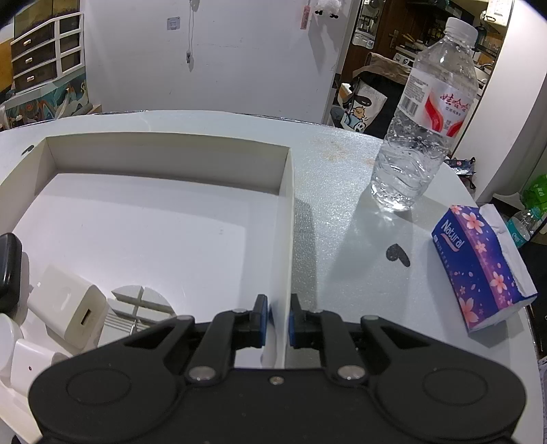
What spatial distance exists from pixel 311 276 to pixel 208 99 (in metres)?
0.999

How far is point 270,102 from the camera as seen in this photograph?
94.7 cm

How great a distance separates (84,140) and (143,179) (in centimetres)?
9.6

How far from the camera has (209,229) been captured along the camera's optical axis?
8.30 inches

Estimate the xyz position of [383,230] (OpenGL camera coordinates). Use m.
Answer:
(0.107, 0.007, -0.246)

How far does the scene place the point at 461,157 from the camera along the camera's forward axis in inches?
52.63

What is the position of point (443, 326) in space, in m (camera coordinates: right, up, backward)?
(0.146, -0.080, -0.181)

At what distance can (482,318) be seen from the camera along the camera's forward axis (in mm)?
157

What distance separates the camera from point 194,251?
0.195m

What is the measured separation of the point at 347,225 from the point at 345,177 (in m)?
0.080

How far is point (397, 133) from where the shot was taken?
8.72 inches

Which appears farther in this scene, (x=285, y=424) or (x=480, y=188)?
(x=480, y=188)

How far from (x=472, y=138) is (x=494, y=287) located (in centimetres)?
165.5

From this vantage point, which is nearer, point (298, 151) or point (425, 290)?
point (425, 290)

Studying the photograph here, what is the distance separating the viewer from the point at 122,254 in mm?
180

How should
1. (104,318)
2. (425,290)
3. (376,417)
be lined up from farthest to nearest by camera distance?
(425,290) → (104,318) → (376,417)

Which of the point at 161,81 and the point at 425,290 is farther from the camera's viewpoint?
the point at 161,81

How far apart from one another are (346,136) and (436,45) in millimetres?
220

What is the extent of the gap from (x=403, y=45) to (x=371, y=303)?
3.053m

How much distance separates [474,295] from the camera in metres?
0.173

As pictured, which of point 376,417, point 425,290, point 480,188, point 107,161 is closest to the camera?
point 376,417

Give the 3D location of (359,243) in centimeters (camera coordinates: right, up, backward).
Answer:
(7.5, -0.7, -22.9)

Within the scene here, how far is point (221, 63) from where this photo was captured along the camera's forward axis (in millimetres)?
812
